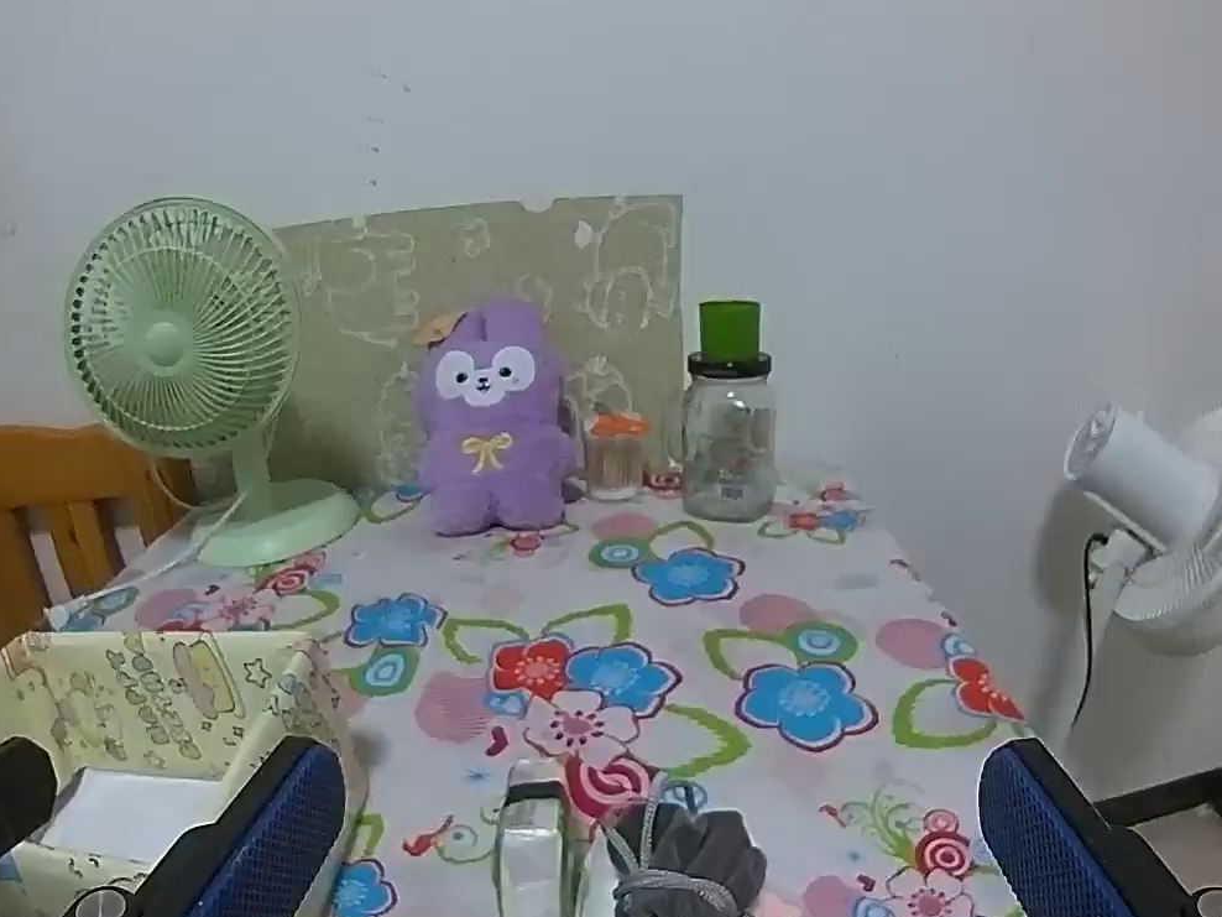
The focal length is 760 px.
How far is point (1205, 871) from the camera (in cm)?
100.3
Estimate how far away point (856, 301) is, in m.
0.746
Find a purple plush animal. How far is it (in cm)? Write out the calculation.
Pixel: (492, 379)
Endpoints: (421, 421), (558, 411)
Apparent size = √((558 - 421)² + (421 - 411)²) = 137 px
True size ≈ 12.5 cm
Distance = focal length · true size / apparent size = 760 · 12.5 / 137 = 69.3 cm
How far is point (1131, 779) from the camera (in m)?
1.079
